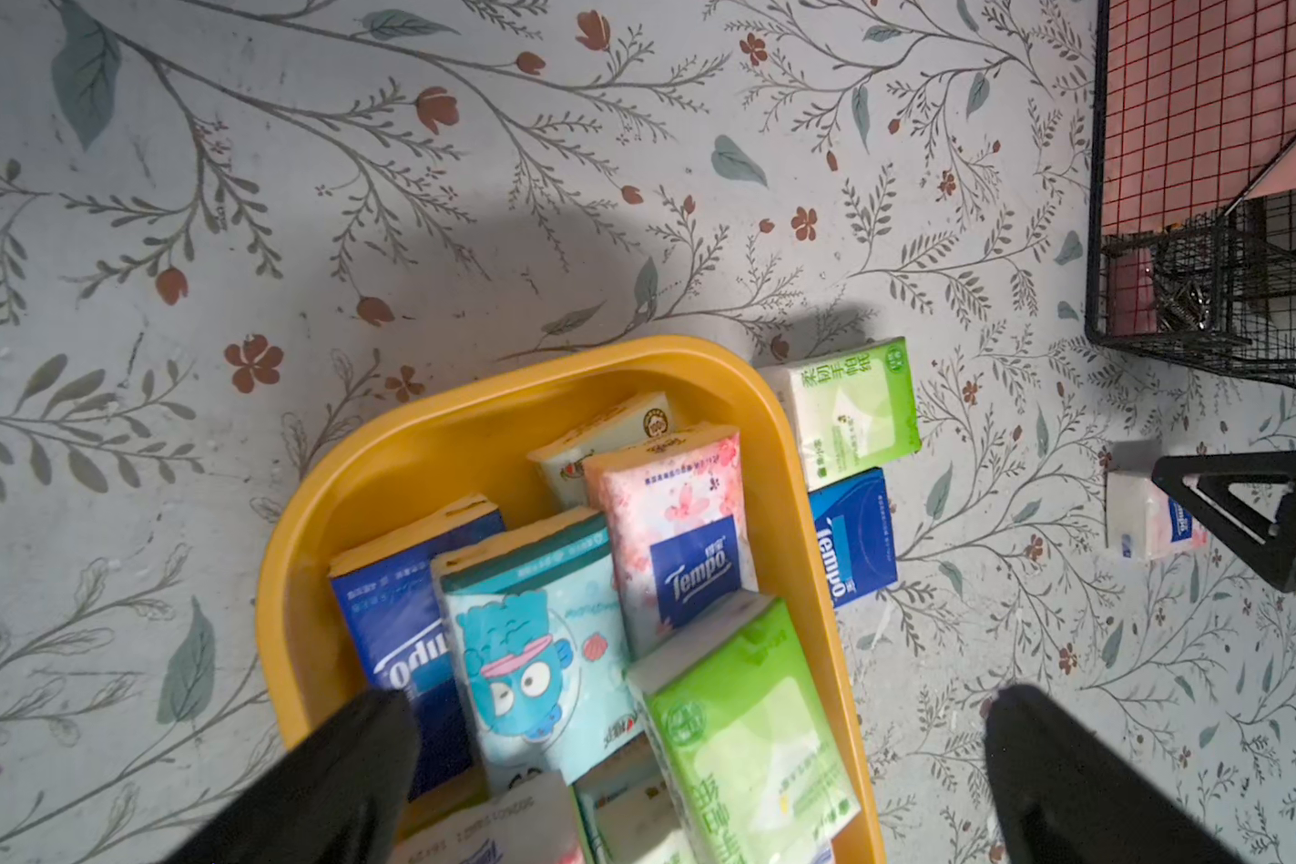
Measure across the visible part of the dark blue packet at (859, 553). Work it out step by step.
Actual span ~ 5.0 cm
Opposite edges: (845, 479), (867, 594)
Span in the image = sqrt((867 - 845)**2 + (594 - 479)**2) = 117 px
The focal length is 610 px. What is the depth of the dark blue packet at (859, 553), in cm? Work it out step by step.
Depth = focal length * actual span / span in the image = 610 * 5.0 / 117 = 26.1 cm
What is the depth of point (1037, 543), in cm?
37.3
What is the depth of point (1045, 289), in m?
0.384
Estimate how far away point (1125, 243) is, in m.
0.384
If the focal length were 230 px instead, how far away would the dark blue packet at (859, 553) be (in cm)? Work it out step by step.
Depth = focal length * actual span / span in the image = 230 * 5.0 / 117 = 9.8 cm
